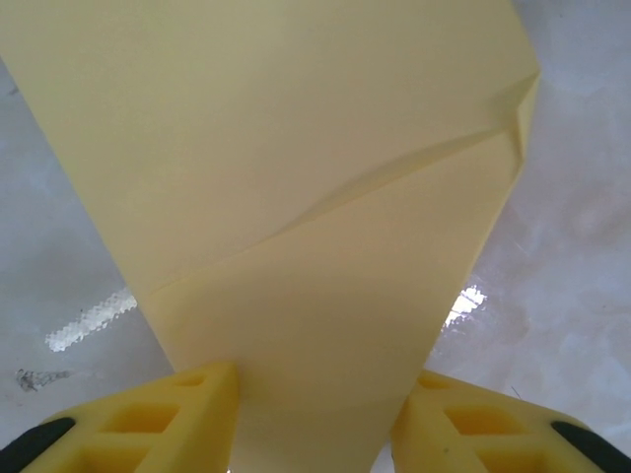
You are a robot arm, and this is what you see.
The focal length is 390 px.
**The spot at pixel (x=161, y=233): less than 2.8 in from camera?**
no

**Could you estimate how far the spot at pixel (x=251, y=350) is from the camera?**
8.9 cm

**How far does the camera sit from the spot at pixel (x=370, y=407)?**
8.5 cm

